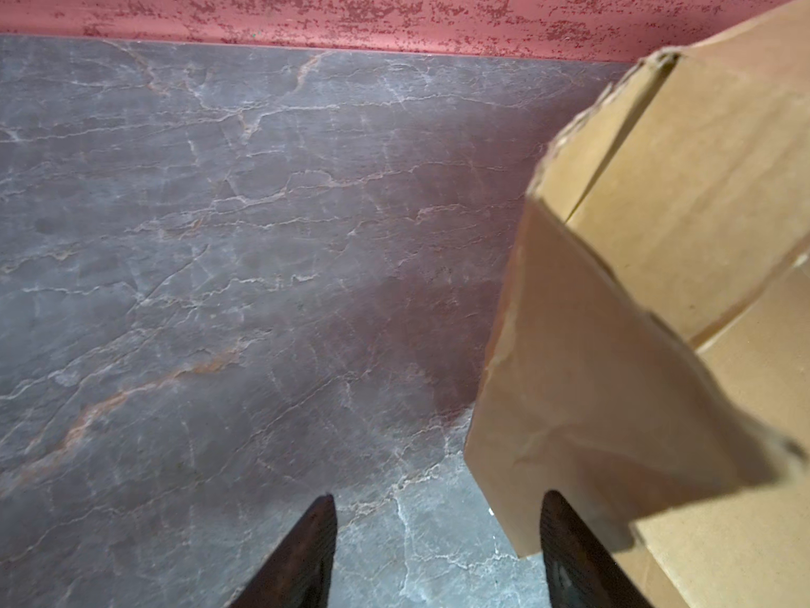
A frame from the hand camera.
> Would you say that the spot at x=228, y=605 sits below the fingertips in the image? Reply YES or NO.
YES
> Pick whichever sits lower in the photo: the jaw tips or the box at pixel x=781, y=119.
the jaw tips
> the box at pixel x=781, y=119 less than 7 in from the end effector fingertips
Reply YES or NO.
YES
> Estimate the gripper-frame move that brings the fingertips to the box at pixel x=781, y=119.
2.8 in to the right, 3.4 in up, 0.8 in forward
